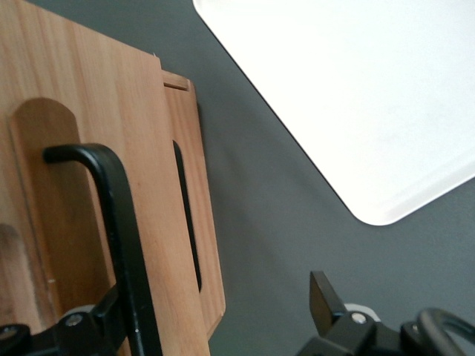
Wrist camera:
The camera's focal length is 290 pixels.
What horizontal-and-vertical displacement aligns the gripper with the handle @ (122, 223), in metres? Return JSON. Count right and up as positive.

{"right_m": -0.04, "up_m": 0.04}

